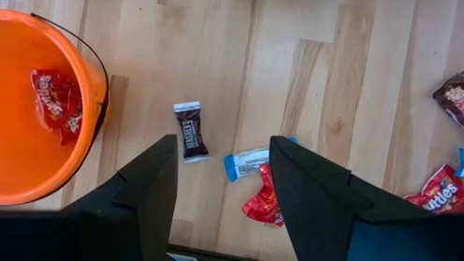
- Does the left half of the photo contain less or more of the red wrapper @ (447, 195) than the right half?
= less
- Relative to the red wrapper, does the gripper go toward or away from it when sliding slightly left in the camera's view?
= away from
